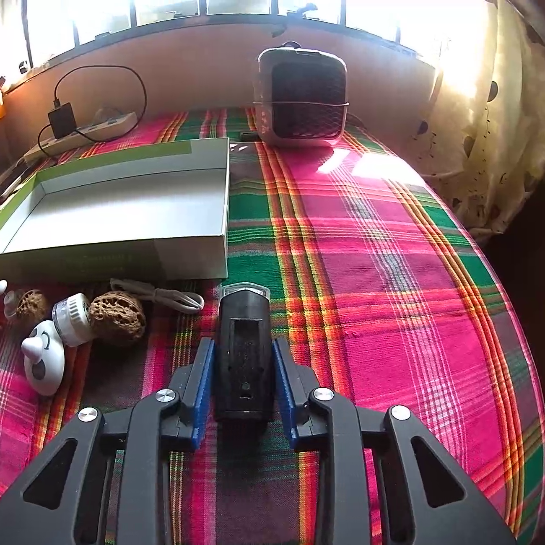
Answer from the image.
1. Would cropping away the left half of the photo leave the white panda toy in it? Format: JSON
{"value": "no"}
2. Sliding the white panda toy straight sideways out of the frame, which way is the shorter trip, right or left? Format: JSON
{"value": "left"}
